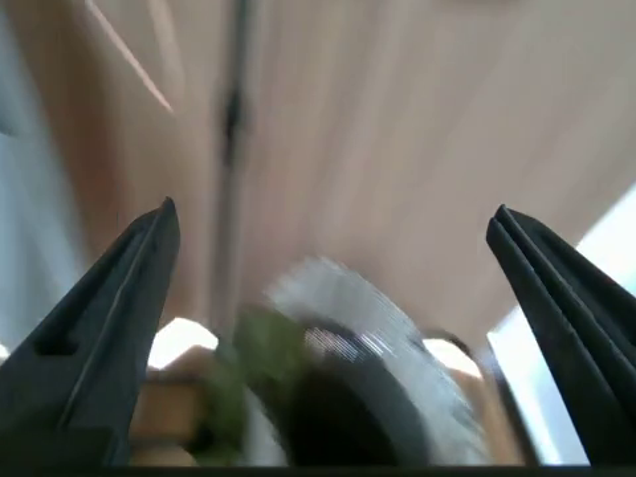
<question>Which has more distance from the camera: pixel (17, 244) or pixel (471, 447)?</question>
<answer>Pixel (471, 447)</answer>
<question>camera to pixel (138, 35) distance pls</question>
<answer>22.3 inches</answer>
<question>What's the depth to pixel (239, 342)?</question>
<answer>22.9 inches</answer>
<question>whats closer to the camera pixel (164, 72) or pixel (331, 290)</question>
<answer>Pixel (164, 72)</answer>
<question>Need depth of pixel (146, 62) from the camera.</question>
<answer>23.5 inches</answer>
